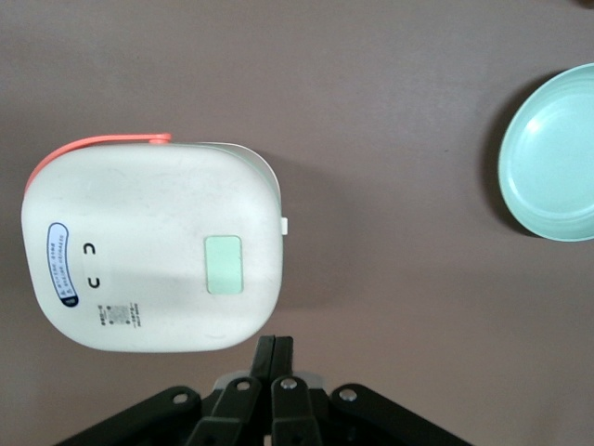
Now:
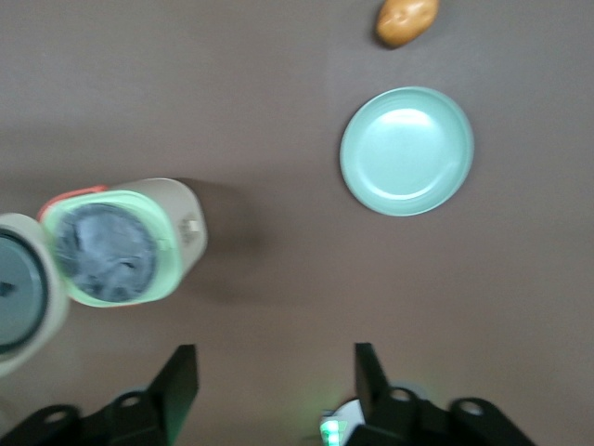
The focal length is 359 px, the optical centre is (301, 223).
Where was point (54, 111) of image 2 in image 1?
[63, 12]
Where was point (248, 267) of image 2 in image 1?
[326, 290]
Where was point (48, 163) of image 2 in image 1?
[39, 98]
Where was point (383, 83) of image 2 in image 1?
[570, 54]
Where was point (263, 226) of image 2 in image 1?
[360, 234]
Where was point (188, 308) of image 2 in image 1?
hidden
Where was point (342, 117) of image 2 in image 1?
[503, 94]
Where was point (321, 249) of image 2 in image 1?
[434, 274]
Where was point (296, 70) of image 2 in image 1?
[457, 15]
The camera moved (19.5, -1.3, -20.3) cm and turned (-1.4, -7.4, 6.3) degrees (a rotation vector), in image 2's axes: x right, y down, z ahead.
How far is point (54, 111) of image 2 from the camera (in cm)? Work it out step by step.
Match in image 1: (63, 12)
Lens distortion: small
Corrected for the turn = (63, 12) rotated by (1.4, 7.4, -6.3) degrees = (102, 40)
Parallax in y = 40 - 111 = -71 px
Pixels from centre = 40 - 223 = -183 px
Depth = (focal length × move down - pixels from centre × move ahead) / parallax = (359 × (-1.3) - (-183) × (-20.3)) / (-71) = (-466.7 - 3714.9) / (-71) = -4181.6 / (-71) = 58.9 cm
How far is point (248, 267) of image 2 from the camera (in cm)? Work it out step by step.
Match in image 1: (326, 290)
Lens distortion: small
Corrected for the turn = (326, 290) rotated by (1.4, 7.4, -6.3) degrees = (380, 276)
Parallax in x = 380 - 248 = 132 px
Pixels from centre = 380 - 301 = 79 px
Depth = (focal length × move right - pixels from centre × move ahead) / parallax = (359 × 19.5 - 79 × (-20.3)) / 132 = (7000.5 - (-1603.7)) / 132 = 8604.2 / 132 = 65.2 cm
